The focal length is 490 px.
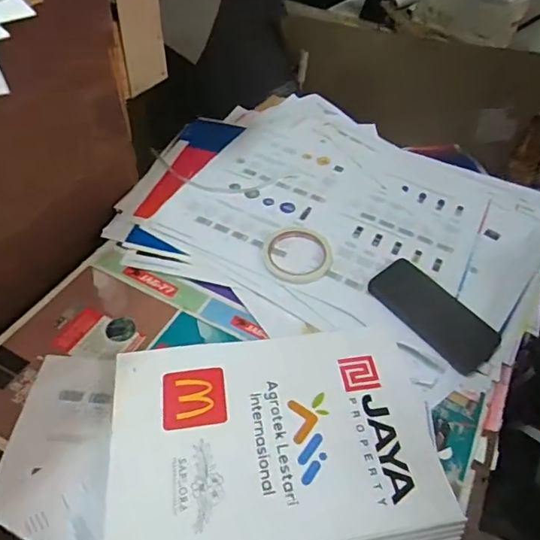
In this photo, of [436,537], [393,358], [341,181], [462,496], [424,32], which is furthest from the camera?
[424,32]

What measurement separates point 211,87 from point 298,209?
1.251 feet

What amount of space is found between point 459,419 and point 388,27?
1785mm

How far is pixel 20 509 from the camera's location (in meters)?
0.474

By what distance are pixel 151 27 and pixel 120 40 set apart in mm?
55

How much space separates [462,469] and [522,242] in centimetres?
36.7

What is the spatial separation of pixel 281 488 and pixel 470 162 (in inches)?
68.80

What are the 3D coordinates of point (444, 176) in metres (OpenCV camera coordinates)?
(0.293, -0.157, 0.796)

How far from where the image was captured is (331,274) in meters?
0.666

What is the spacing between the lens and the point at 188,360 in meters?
0.554

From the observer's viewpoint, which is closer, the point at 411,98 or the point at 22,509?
the point at 22,509

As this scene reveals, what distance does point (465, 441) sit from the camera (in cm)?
53.2

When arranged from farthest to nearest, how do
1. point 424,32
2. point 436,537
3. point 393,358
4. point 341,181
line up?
point 424,32
point 341,181
point 393,358
point 436,537

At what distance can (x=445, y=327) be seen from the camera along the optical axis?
0.606m

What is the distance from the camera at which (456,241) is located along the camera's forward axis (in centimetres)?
70.5

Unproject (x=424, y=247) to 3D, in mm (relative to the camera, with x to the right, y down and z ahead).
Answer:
(227, -34, 702)

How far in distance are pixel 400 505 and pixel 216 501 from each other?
169 mm

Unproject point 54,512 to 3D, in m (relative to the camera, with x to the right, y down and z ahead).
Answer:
(-0.200, 0.226, 0.475)

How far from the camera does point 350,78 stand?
1.789 meters

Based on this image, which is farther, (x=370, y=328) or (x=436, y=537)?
(x=370, y=328)

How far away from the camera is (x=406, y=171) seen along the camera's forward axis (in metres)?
0.811

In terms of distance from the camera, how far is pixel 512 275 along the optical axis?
26.29 inches

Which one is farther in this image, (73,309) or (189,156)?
(189,156)
